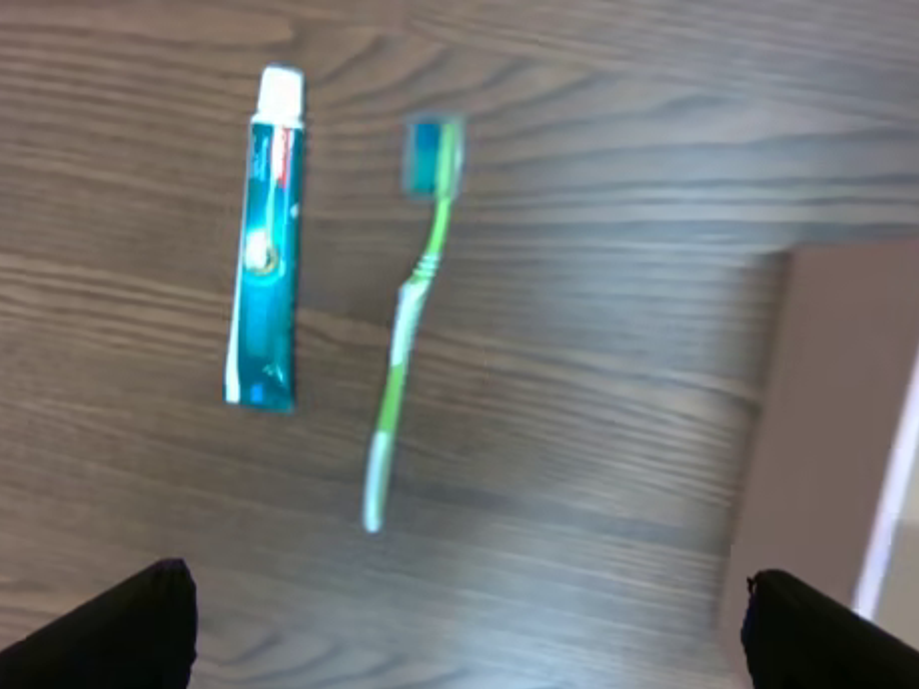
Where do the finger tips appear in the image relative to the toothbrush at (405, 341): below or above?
The finger tips appear below the toothbrush at (405, 341) in the image.

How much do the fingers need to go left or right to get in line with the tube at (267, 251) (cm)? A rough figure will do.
Probably 9 centimeters left.

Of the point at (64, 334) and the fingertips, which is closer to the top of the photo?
The point at (64, 334) is closer to the top edge than the fingertips.

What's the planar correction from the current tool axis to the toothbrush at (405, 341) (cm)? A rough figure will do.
It's 3 centimeters left and 5 centimeters down in the gripper's frame.

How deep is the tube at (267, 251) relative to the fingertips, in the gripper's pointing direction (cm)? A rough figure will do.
It's 20 centimeters.

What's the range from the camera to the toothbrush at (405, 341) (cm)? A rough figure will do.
Maybe 30 centimeters.

